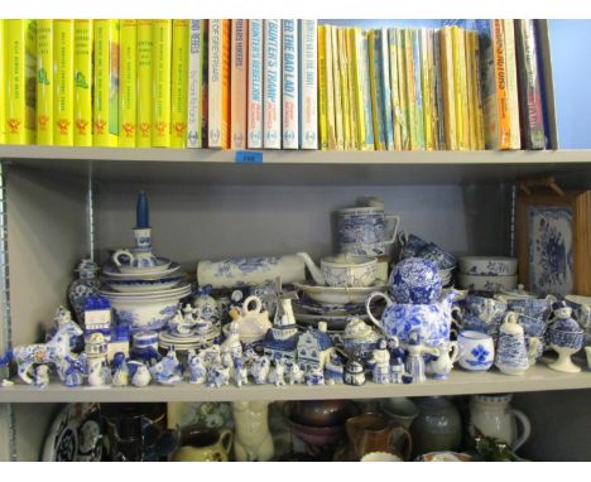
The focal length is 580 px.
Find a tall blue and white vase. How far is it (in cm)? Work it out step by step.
Location: (83, 288)
Edges: (76, 321), (90, 260)
Apparent size = sqrt((90 - 76)^2 + (321 - 260)^2) = 63 px
Physical size: about 10.2 cm
Distance from the camera = focal length * physical size / apparent size = 580 * 10.2 / 63 = 93.9 cm
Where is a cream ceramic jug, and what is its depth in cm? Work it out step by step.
Location: (498, 419)
Edges: (470, 403), (528, 437)
Apparent size = sqrt((528 - 470)^2 + (437 - 403)^2) = 67 px
Physical size: about 11.5 cm
Distance from the camera = focal length * physical size / apparent size = 580 * 11.5 / 67 = 99.6 cm
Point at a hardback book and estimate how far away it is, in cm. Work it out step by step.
Location: (255, 85)
Edges: (254, 148), (255, 19)
Apparent size = sqrt((255 - 254)^2 + (148 - 19)^2) = 129 px
Physical size: about 17.8 cm
Distance from the camera = focal length * physical size / apparent size = 580 * 17.8 / 129 = 80.0 cm
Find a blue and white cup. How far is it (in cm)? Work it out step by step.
Location: (366, 231)
Edges: (337, 229), (397, 231)
Apparent size = sqrt((397 - 337)^2 + (231 - 229)^2) = 60 px
Physical size: about 10.3 cm
Distance from the camera = focal length * physical size / apparent size = 580 * 10.3 / 60 = 99.6 cm
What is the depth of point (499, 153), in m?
0.816
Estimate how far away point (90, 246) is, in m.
1.060
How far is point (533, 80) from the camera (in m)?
0.824
